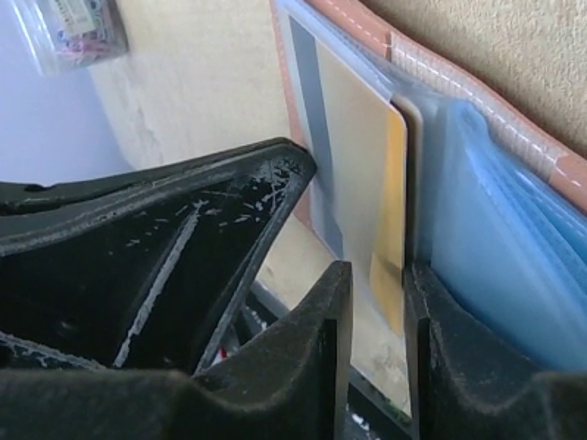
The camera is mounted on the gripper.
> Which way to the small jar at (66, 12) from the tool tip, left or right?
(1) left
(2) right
1
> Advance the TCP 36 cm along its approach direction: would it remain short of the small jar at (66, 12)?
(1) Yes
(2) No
2
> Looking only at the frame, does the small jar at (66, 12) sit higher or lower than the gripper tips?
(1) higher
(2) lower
1
